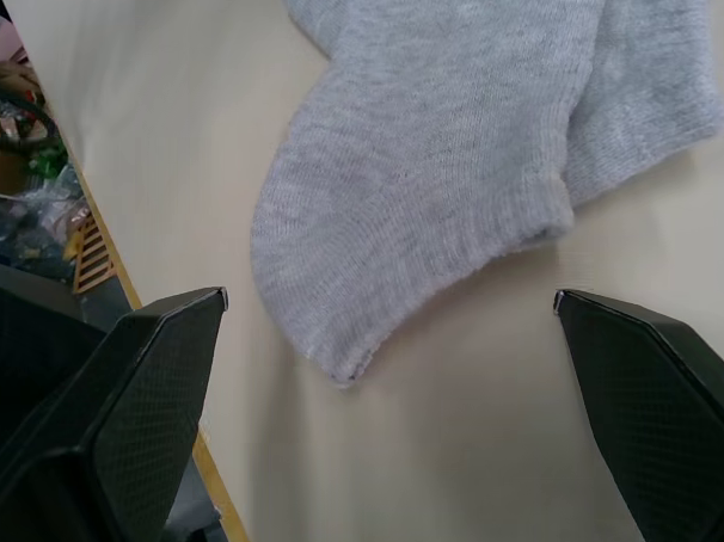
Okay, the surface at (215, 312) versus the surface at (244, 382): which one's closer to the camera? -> surface at (215, 312)
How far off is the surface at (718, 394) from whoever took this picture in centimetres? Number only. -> 6.0
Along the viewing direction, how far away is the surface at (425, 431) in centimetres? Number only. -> 10.3
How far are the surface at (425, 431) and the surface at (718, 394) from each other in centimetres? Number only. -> 5.7
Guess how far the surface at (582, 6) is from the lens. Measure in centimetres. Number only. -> 10.3
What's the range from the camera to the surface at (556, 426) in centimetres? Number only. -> 9.1
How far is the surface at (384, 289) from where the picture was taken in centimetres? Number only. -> 10.9
